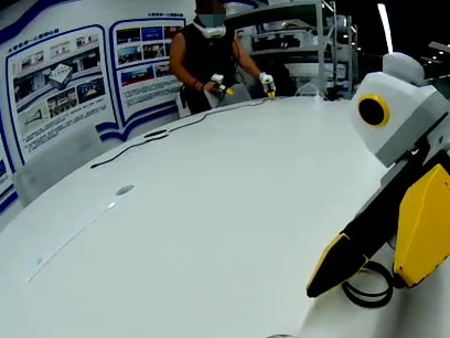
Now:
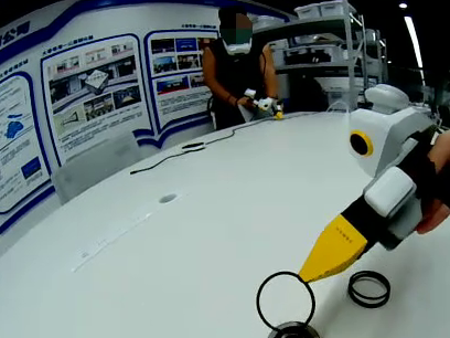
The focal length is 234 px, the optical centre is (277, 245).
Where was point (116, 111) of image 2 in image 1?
[80, 105]
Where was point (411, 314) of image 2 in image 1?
[418, 311]
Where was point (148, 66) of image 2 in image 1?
[112, 57]
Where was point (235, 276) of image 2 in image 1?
[200, 277]
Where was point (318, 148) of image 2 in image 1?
[288, 129]
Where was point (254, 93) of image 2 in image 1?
[221, 78]
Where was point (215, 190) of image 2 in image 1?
[177, 177]
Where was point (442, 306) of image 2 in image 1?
[449, 298]
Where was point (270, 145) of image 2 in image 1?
[237, 128]
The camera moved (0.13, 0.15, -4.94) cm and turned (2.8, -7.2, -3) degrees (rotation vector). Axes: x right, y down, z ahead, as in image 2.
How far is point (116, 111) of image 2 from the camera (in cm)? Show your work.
In image 1: (80, 105)
Lens distortion: too large to triangulate
Depth by eye ~ 140.2 cm
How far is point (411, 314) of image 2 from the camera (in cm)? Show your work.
In image 1: (418, 311)
Lens distortion: too large to triangulate
Depth by eye ~ 19.2 cm
